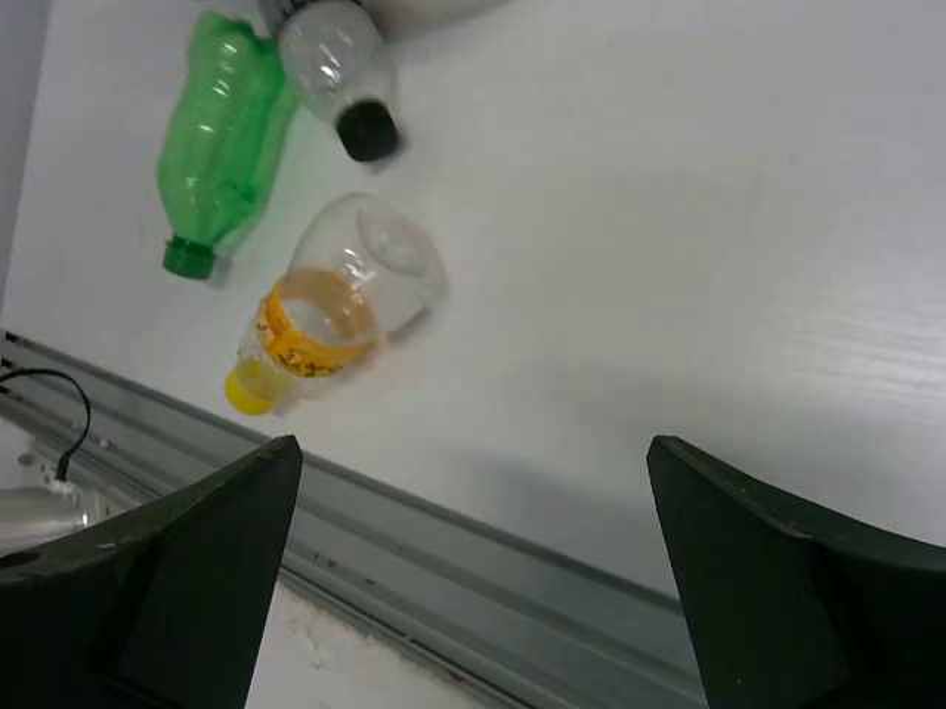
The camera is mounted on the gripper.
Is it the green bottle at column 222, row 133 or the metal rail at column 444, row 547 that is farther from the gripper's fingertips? green bottle
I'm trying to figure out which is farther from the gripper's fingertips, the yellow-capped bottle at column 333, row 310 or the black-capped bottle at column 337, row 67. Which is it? black-capped bottle
